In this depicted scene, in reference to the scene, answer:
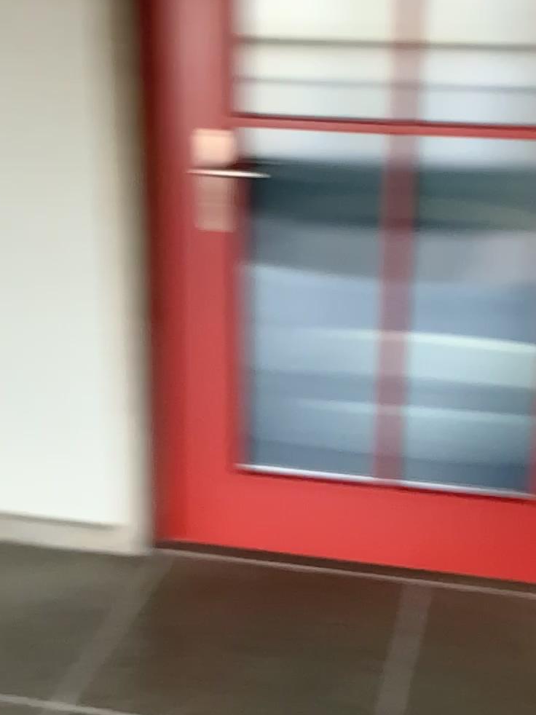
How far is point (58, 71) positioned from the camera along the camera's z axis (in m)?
2.74

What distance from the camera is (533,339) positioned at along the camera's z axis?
369cm

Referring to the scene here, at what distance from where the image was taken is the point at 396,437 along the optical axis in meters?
3.66

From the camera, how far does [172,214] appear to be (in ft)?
9.24

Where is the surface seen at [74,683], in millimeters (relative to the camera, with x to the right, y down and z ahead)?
(-410, 692, 2489)

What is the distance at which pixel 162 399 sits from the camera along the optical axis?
2.98 meters

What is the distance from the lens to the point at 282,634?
8.79ft

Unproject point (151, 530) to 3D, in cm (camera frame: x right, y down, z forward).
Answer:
(-30, 45, 307)

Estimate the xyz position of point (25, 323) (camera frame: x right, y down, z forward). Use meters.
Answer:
(-0.60, -0.08, 2.96)

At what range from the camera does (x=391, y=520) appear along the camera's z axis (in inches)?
115

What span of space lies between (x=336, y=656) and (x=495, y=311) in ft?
4.93

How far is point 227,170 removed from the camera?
2.81 meters

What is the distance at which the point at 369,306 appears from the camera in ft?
12.8
